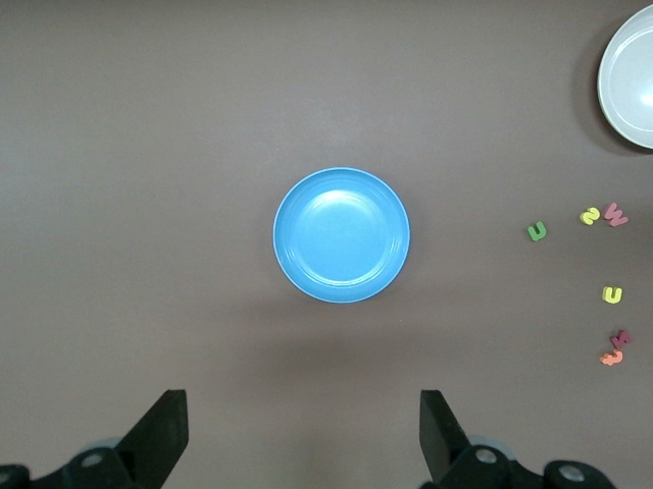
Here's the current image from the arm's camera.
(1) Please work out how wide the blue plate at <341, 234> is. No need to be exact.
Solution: 0.20 m.
